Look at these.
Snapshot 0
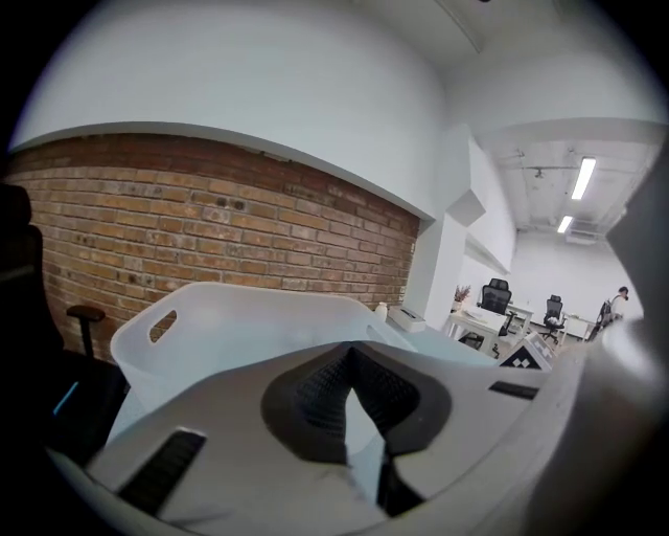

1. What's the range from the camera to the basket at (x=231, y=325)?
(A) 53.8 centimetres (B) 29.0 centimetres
(B) 29.0 centimetres
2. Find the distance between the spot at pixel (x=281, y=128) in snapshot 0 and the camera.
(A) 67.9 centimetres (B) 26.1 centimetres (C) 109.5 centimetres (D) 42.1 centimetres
(D) 42.1 centimetres
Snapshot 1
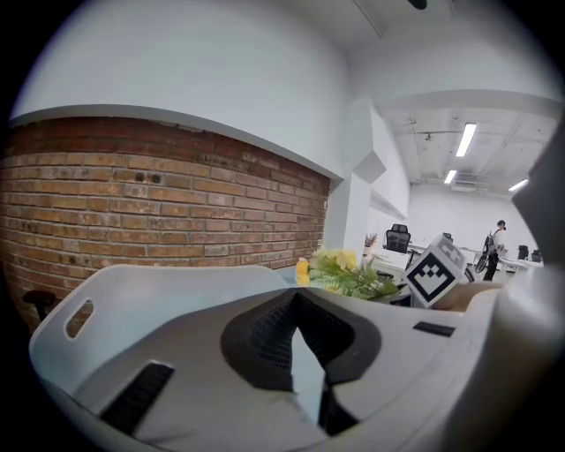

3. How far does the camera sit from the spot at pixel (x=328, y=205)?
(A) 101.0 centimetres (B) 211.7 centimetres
(A) 101.0 centimetres
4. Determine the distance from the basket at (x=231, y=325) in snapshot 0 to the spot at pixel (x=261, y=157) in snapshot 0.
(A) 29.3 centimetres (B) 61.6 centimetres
(B) 61.6 centimetres
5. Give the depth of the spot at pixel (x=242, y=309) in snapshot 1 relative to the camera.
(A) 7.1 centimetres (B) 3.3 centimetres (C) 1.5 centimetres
(A) 7.1 centimetres
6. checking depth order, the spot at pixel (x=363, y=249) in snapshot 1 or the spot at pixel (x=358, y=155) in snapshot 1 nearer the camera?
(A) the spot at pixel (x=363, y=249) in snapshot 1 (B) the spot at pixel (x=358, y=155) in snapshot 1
(B) the spot at pixel (x=358, y=155) in snapshot 1
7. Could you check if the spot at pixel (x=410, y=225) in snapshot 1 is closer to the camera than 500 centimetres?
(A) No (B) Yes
(B) Yes
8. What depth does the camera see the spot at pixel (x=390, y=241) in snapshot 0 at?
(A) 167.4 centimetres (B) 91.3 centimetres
(B) 91.3 centimetres
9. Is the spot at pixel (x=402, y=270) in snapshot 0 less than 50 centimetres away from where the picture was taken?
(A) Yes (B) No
(B) No
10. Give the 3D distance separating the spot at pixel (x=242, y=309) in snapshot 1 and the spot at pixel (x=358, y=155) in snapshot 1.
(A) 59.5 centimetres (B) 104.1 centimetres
(B) 104.1 centimetres
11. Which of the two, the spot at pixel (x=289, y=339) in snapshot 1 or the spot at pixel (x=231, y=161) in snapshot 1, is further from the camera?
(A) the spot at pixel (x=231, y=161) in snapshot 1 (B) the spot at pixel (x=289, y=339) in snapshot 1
(A) the spot at pixel (x=231, y=161) in snapshot 1
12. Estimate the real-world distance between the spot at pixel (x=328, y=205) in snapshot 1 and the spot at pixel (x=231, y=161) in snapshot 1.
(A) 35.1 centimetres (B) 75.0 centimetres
(B) 75.0 centimetres
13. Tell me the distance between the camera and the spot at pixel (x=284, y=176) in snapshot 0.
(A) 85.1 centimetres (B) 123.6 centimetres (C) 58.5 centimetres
(C) 58.5 centimetres
